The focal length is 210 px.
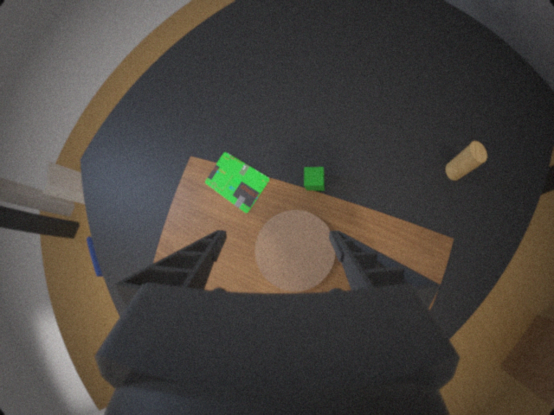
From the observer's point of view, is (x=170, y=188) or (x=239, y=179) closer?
(x=239, y=179)

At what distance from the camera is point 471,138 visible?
0.670ft

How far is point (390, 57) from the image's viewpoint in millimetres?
258

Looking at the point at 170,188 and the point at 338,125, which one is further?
the point at 170,188

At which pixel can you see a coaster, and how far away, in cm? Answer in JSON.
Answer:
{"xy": [294, 251], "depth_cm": 24.2}

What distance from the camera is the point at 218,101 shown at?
328 millimetres

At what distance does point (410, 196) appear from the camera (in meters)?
0.221

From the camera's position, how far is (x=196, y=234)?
287mm

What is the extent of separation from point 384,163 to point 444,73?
22.6 centimetres

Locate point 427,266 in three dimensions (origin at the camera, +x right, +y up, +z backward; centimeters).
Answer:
(17.6, -6.9, -19.9)

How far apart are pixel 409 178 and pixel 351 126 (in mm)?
101

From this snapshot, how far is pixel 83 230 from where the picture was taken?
1.800 metres

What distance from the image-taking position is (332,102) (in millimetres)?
270

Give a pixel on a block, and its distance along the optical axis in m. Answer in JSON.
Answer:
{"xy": [314, 178], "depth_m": 0.233}

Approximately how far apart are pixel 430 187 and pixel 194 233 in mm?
323

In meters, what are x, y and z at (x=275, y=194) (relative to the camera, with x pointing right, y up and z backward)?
(-0.002, 0.016, -0.265)

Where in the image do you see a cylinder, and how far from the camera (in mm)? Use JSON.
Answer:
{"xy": [467, 161], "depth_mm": 162}

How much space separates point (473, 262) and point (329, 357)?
28.4 cm

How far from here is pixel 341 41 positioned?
0.289m

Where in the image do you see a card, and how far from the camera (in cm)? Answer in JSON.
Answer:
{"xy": [236, 181], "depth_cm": 28.3}

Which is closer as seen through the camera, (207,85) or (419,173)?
(419,173)
